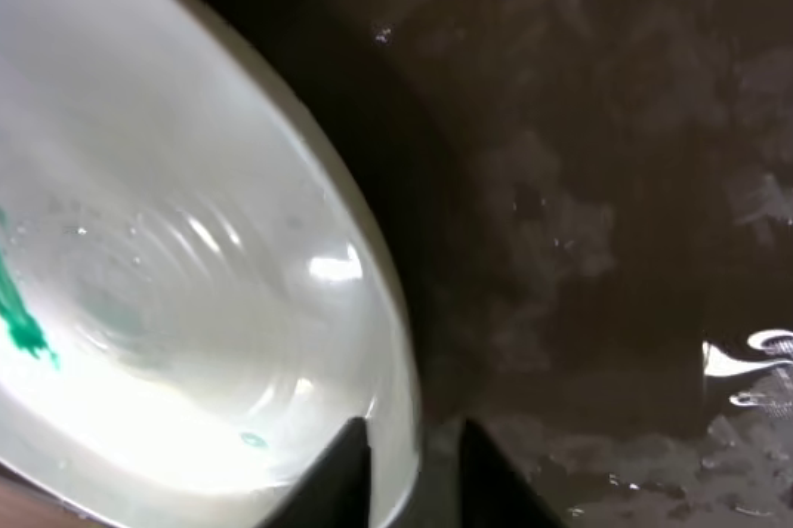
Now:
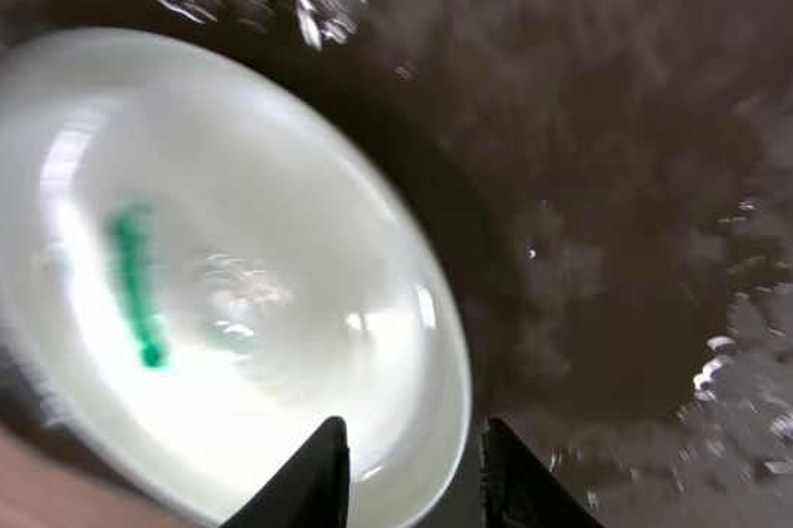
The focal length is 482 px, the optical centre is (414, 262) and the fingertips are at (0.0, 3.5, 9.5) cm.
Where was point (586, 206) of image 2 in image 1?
[596, 140]
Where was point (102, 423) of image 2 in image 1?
out of view
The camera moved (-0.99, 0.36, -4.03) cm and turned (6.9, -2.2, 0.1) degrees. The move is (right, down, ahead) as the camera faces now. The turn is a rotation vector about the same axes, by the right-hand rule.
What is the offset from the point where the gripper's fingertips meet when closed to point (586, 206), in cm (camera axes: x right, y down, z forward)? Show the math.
Same point in image 1: (596, 140)
Lens distortion: small
Without the rotation = (596, 140) rotated by (-6.9, 2.2, -0.1) degrees = (613, 199)
Shift in x = 613 - 586 = 27 px
Pixels from centre = 613 - 414 = 199 px
Depth = (focal length * move right - pixels from centre * move ahead) / shift = (482 * (-0.99) - 199 * (-4.03)) / 27 = (-477.18 - (-801.97)) / 27 = 324.79 / 27 = 12.0 cm
Right of the camera = (x - centre x) * depth / focal length = (586 - 414) * 12.0 / 482 = 4.3 cm
Down from the camera = (y - centre y) * depth / focal length = (206 - 262) * 12.0 / 482 = -1.4 cm
From the fingertips = (right, down, depth) - fingertips = (4.3, -1.4, 12.0) - (0.0, 3.5, 9.5) = (4.3, -4.9, 2.5) cm
Is that point where the fingertips would close? no
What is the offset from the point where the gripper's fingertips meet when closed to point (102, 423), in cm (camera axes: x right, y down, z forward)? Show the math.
Same point in image 1: out of view, so can't triangulate
Depth ~ 21.9 cm
Right of the camera ~ -14.3 cm
Down from the camera ~ 7.4 cm
From the fingertips = (right, down, depth) - fingertips = (-14.3, 7.4, 21.9) - (0.0, 3.5, 9.5) = (-14.3, 3.9, 12.4) cm
Is that point where the fingertips would close? no
